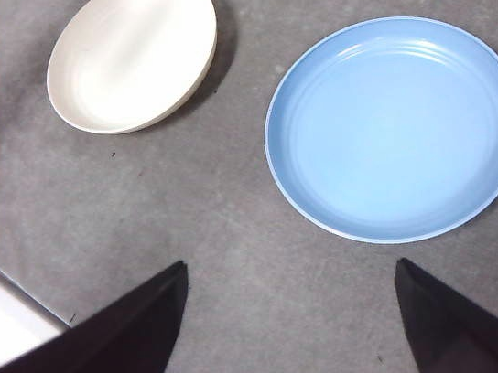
The gap from the gripper tips to the blue plate at (395,128) is around 0.248 m.
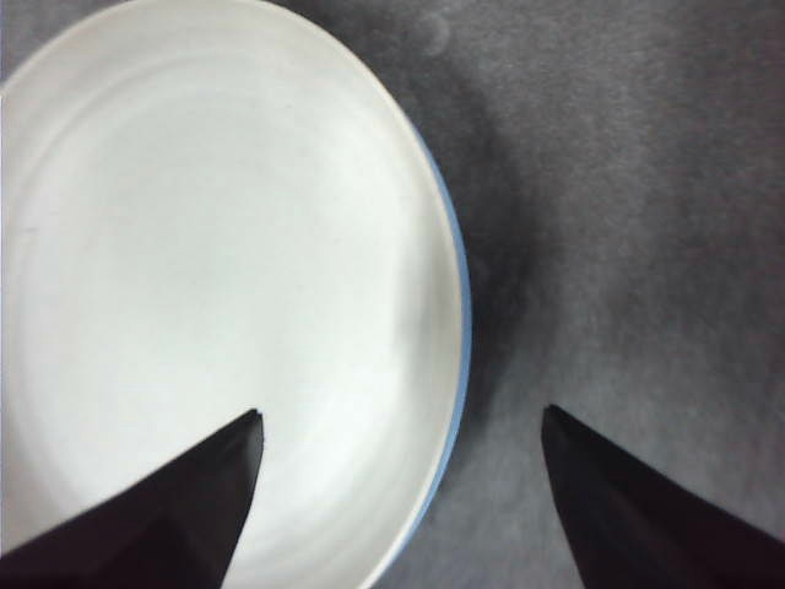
The gap from the gripper tips to the white plate at (209,271) is around 0.112 m.
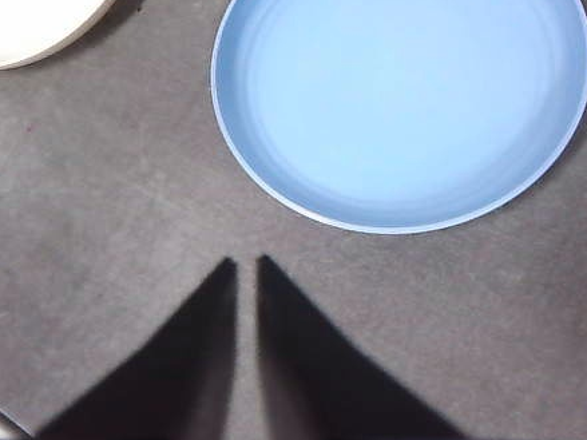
The gap from the gripper tips to the blue plate at (404,66) is around 0.248 m.
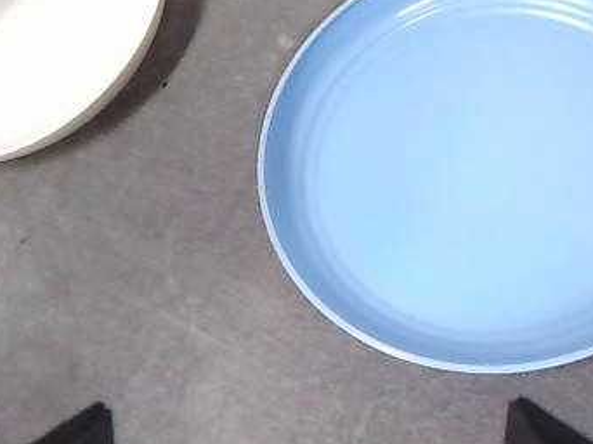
The gap from the gripper tips to the blue plate at (503,153) is around 0.248 m.
